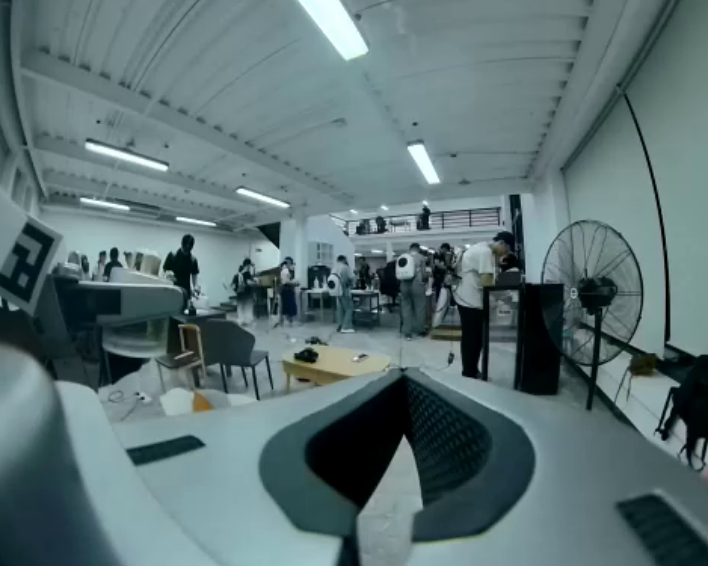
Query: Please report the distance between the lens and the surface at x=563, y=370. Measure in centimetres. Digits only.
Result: 182.9
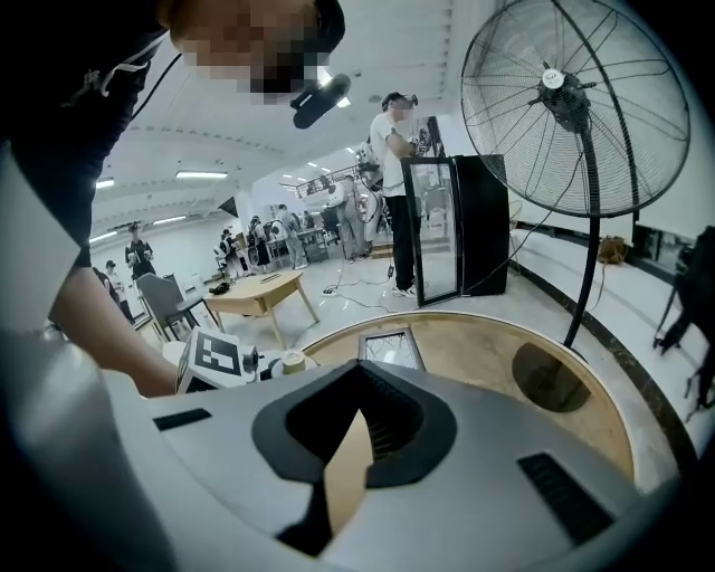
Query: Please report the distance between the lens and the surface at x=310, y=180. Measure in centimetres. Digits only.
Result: 392.2
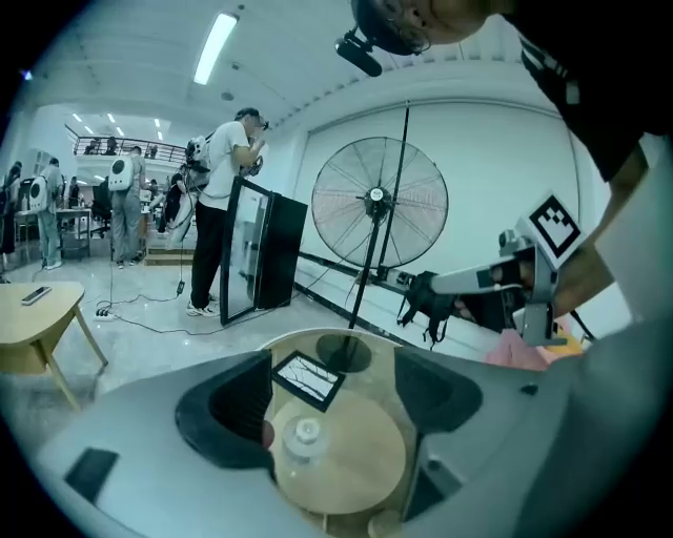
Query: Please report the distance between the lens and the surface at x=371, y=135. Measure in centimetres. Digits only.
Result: 158.2
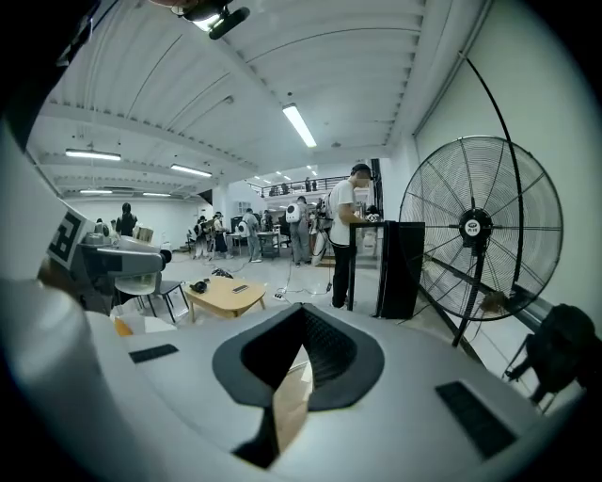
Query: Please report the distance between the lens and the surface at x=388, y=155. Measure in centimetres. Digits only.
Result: 295.4
